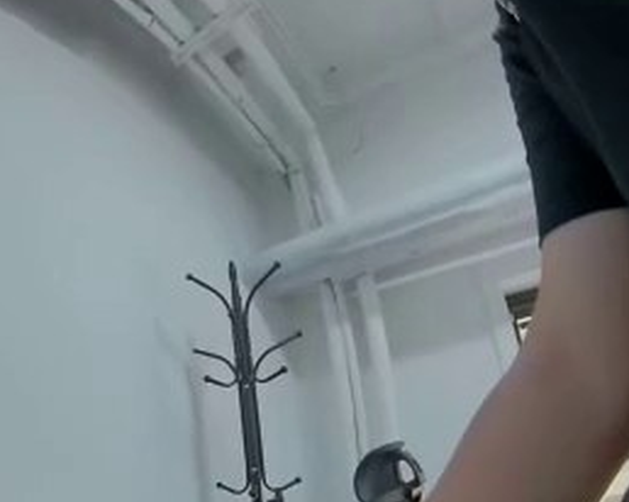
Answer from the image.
Operator: Measure pixel column 493, row 227 to pixel column 461, row 106, straight line. Measure in meters. Roughly is fine. Just the number.
Robot: 0.8
Operator: Which is closest to the camera between pixel column 420, row 420 and pixel column 67, row 49?
Robot: pixel column 67, row 49
Operator: What is the distance between the camera and pixel column 461, row 106? Measure in meters. Roughly is fine. Just the number.
Robot: 2.3
Operator: Report the depth value at pixel column 40, row 86. Measure in meters. Roughly is fine. Just the number.
Robot: 1.0
Operator: distance camera pixel column 493, row 227
Measure in meters. Roughly is fine. Just the number.
Robot: 1.9
Operator: Estimate the camera's range to pixel column 62, row 405. Measure in meters. Roughly is fine. Just the number.
Robot: 0.7
Operator: What is the depth value of pixel column 293, row 447? Measure in meters. Roughly is fine. Just the number.
Robot: 1.7
Operator: Calculate the distance from pixel column 293, row 447 to pixel column 40, row 86. Measure in meters. Roughly is fine. Just the number.
Robot: 1.9
